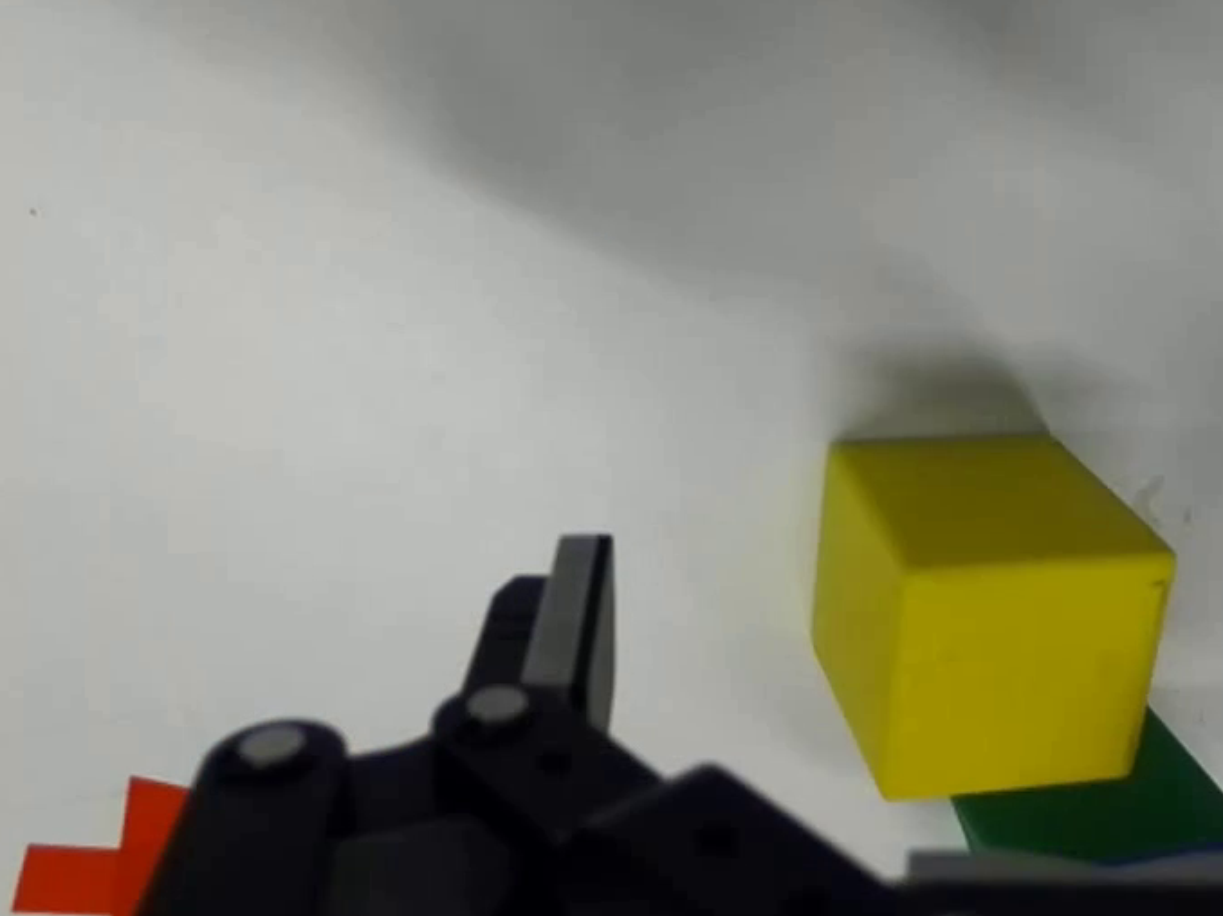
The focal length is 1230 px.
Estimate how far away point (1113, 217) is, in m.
0.240
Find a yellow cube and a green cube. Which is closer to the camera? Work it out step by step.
Yellow cube: at (993, 583), depth ≈ 20.8 cm
Green cube: at (1160, 814), depth ≈ 25.4 cm
Depths: 20.8 < 25.4
Closer: yellow cube
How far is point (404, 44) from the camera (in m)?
0.205
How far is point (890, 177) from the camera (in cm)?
22.9
